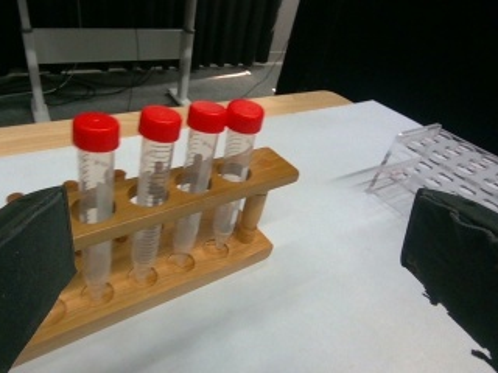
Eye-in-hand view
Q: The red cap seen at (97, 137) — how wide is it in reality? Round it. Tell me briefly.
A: I'd put it at 2 centimeters.
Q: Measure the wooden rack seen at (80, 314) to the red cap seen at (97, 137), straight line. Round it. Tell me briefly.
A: roughly 12 centimeters
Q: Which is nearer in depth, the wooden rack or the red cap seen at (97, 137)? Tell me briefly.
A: The closer one is the red cap.
